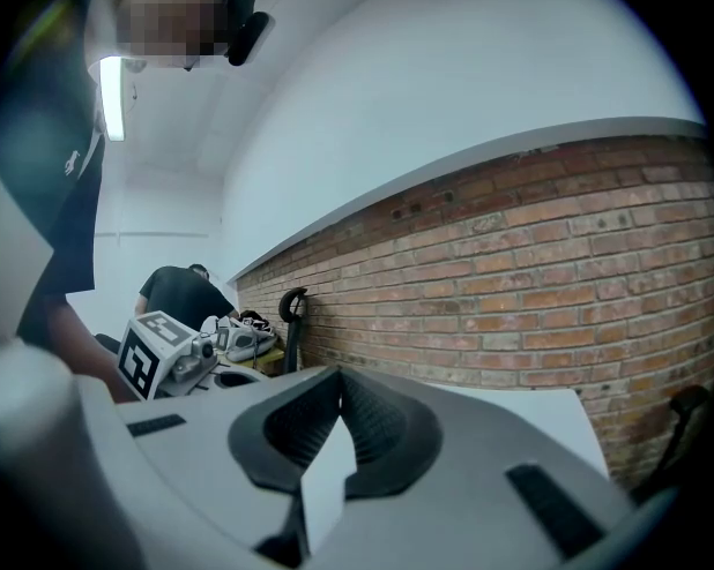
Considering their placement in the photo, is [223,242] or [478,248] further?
[223,242]

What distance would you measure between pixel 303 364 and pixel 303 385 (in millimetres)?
1117

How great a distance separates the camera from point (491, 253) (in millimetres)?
426

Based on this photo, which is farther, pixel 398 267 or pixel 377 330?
pixel 377 330

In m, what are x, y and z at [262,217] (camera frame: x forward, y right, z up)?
(1.019, -0.615, 0.445)

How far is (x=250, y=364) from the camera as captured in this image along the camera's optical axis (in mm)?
920

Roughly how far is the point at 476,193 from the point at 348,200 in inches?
16.06

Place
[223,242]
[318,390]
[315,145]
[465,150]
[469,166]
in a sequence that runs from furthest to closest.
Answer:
[223,242] > [315,145] > [469,166] > [465,150] > [318,390]

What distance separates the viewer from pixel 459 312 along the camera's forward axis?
0.49m

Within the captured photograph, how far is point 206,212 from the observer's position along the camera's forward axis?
176.6cm

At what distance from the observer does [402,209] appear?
588 millimetres

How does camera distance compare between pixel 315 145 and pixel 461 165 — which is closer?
pixel 461 165

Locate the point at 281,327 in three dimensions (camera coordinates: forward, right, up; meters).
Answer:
(1.215, -0.559, -0.315)

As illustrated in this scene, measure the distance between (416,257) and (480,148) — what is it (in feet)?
1.21

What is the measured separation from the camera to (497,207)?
15.75 inches

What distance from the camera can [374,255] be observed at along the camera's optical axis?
677 mm

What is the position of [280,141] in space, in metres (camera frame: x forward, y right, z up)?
(0.869, -0.482, 0.920)

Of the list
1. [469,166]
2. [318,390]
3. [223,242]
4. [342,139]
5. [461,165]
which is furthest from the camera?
[223,242]

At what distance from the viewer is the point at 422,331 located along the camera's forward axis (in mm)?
572

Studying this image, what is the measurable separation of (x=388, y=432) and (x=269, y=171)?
4.377 feet

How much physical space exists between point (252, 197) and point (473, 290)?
151.3 cm

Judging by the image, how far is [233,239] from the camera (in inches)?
59.28

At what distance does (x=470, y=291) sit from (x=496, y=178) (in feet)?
1.13
